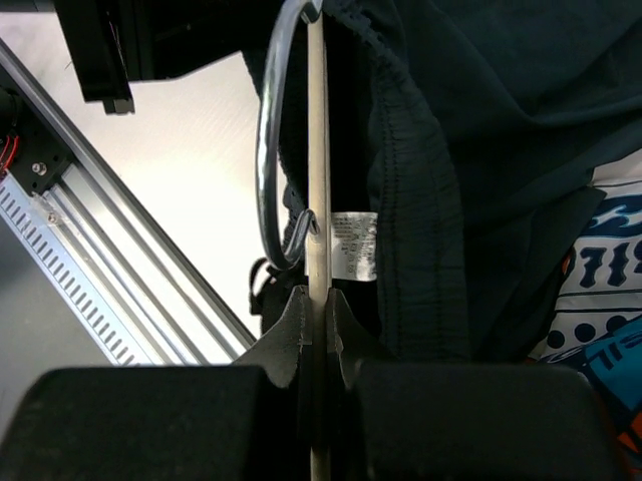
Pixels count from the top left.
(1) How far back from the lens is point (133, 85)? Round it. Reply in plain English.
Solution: The camera sees point (133, 85) at a depth of 16 inches.
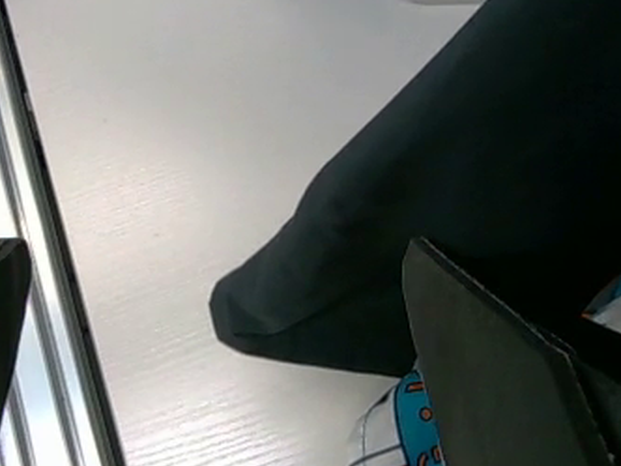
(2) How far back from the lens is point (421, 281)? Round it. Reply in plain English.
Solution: The camera sees point (421, 281) at a depth of 6 inches.
